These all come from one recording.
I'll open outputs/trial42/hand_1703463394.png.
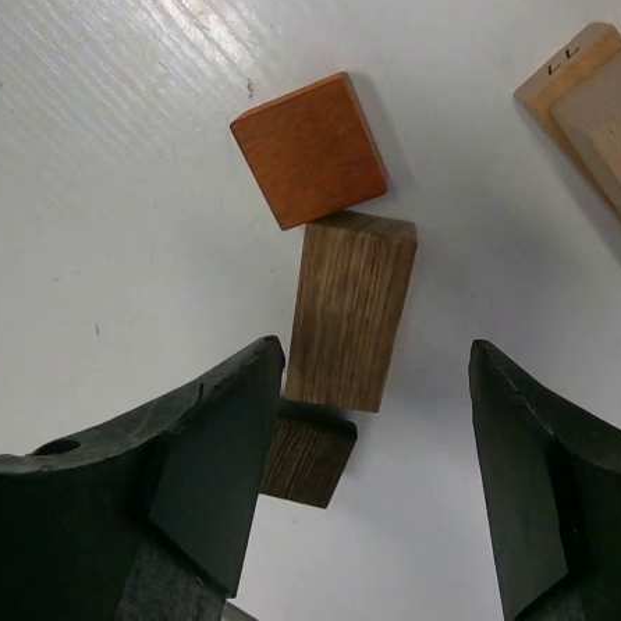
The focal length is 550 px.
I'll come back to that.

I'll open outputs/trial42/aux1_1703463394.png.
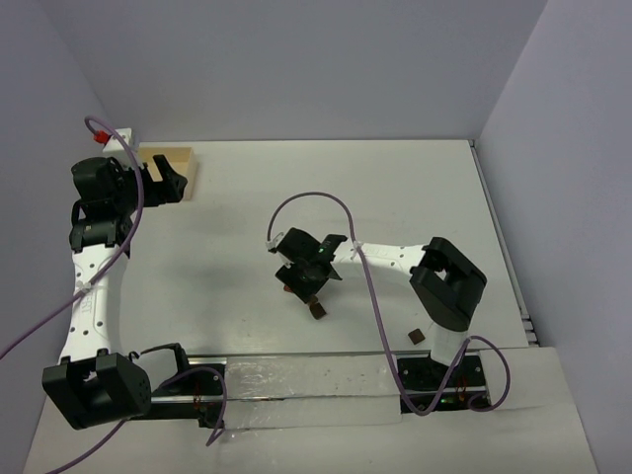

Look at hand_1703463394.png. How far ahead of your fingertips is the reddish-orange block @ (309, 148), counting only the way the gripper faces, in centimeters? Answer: Around 2.8 centimeters.
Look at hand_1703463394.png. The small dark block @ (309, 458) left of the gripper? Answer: Yes.
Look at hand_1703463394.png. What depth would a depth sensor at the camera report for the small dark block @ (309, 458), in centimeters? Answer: Around 17.5 centimeters.
